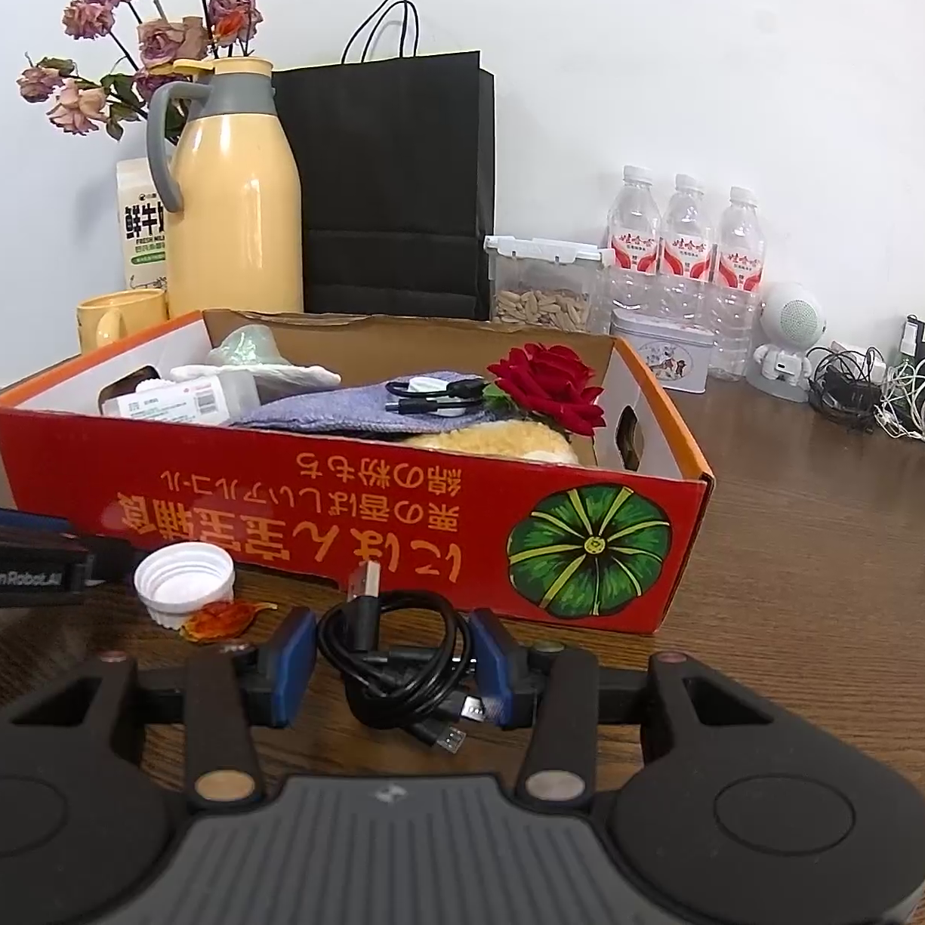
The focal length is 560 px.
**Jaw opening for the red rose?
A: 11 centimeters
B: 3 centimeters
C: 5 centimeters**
C

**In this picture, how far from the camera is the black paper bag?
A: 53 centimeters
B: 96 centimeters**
A

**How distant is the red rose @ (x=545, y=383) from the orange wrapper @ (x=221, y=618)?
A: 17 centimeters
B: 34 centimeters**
A

